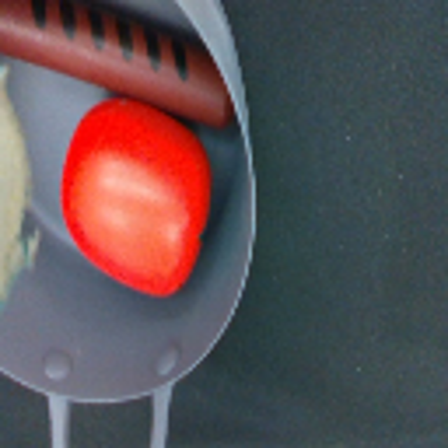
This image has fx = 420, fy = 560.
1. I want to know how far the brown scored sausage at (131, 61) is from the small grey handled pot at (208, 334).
approx 8.6 centimeters
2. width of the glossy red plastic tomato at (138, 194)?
5.5 centimeters wide.
